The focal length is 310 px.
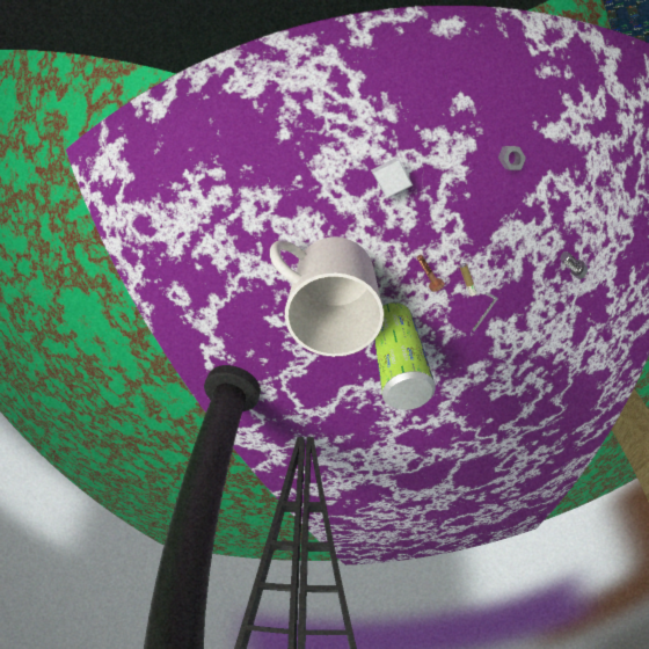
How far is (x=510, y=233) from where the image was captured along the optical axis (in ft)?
1.06

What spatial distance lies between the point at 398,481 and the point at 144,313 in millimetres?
623

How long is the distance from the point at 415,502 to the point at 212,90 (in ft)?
3.05

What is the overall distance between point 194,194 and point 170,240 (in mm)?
69

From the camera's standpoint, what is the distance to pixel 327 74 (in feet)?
0.79

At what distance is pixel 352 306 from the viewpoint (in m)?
0.37

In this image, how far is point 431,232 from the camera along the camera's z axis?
0.33 metres

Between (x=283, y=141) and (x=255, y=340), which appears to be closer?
(x=283, y=141)

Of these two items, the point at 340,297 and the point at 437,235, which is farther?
the point at 340,297

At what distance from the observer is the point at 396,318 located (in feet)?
1.16

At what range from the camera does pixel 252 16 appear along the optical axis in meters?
0.40

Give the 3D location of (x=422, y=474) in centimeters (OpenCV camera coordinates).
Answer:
(22.1, 33.8, 63.0)

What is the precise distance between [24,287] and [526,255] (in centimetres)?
224.6

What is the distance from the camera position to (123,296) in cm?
127.4

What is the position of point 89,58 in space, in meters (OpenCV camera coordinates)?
(-0.918, -1.041, 0.655)

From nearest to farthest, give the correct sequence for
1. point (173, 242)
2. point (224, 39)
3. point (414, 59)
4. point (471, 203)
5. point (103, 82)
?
point (414, 59) → point (471, 203) → point (173, 242) → point (224, 39) → point (103, 82)

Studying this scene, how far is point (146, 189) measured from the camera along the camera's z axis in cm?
31.0

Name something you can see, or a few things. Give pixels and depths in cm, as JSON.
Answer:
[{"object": "bolt", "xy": [429, 272], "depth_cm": 34.7}, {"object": "battery", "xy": [467, 278], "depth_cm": 35.1}, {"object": "hex key", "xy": [487, 311], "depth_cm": 38.3}, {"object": "mug", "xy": [330, 300], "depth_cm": 38.4}, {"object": "can", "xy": [402, 361], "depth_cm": 29.3}, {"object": "cube", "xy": [392, 177], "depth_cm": 27.5}]
